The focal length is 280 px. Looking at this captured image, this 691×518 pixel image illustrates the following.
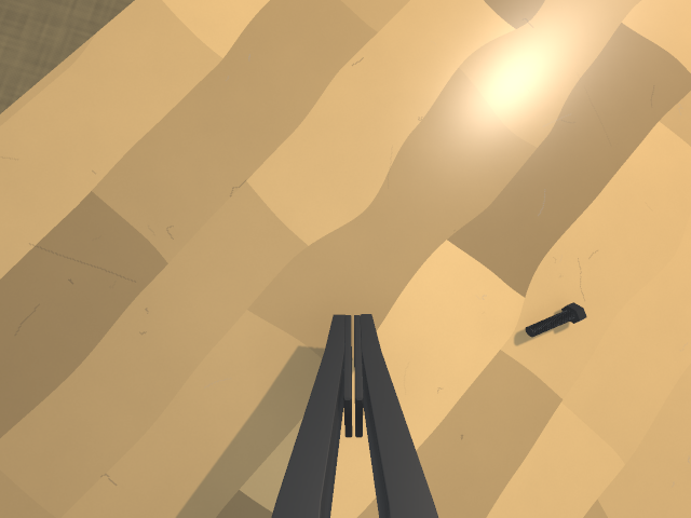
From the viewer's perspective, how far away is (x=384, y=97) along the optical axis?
0.434ft

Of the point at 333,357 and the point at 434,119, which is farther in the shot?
the point at 434,119

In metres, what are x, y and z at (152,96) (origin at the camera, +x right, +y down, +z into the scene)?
(-0.084, -0.070, 0.122)

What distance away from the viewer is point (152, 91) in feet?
0.402

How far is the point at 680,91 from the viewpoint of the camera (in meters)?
0.148

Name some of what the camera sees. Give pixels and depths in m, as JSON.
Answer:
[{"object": "bolt", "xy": [557, 318], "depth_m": 0.127}]

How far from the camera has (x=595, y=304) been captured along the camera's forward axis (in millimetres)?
135

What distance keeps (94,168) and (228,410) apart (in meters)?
0.115

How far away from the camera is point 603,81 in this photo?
14.4 centimetres

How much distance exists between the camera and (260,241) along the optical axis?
0.122 meters

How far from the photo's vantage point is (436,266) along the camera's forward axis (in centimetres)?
12.9

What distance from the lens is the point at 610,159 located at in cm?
14.1

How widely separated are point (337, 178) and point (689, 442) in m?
0.209

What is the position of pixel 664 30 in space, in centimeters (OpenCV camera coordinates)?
(16.9, -12.1, 15.0)

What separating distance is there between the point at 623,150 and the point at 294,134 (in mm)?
164

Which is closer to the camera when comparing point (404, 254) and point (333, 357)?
point (333, 357)

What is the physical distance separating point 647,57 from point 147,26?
9.68 inches

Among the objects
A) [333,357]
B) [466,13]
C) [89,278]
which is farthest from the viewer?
[466,13]
